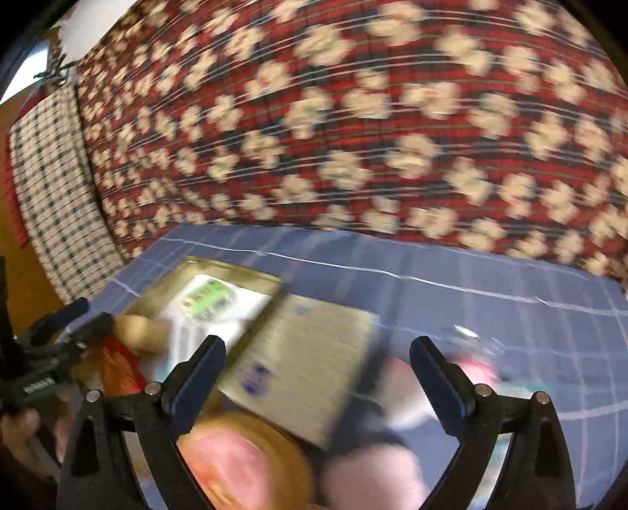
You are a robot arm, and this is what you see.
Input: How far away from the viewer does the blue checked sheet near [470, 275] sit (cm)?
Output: The depth is 31.5 centimetres.
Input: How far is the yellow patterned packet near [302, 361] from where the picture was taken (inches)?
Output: It's about 7.4 inches away.
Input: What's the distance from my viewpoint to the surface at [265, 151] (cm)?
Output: I'd estimate 37.2 centimetres.
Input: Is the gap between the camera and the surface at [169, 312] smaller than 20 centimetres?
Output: no
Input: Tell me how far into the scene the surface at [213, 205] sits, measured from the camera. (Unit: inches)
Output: I'd estimate 20.4 inches.
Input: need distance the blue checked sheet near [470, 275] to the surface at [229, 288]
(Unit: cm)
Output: Roughly 36.9 centimetres in a straight line.
